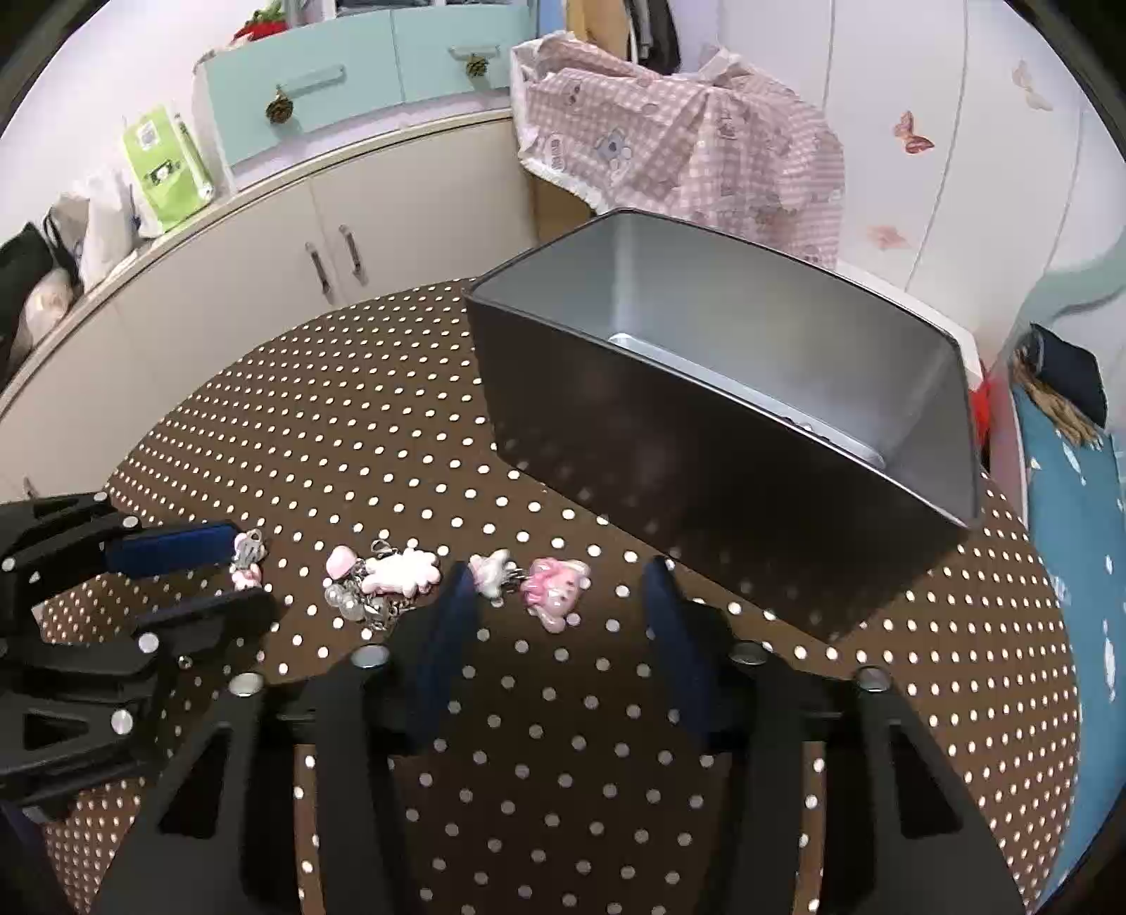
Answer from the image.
- Would you mind estimating how wide the pink charm seen at (553,592) is?
- 17 mm
- distance from the pink charm seen at (553,592) to the small white charm seen at (493,571)?
a: 33 mm
b: 20 mm
- b
- The dark box seen at (704,458) or the small white charm seen at (493,571), farther from camera?
a: the small white charm
b: the dark box
- a
- If I'm looking through this camera, how far away is the pink charm seen at (553,592)?
a: 254 mm
b: 122 mm
- b
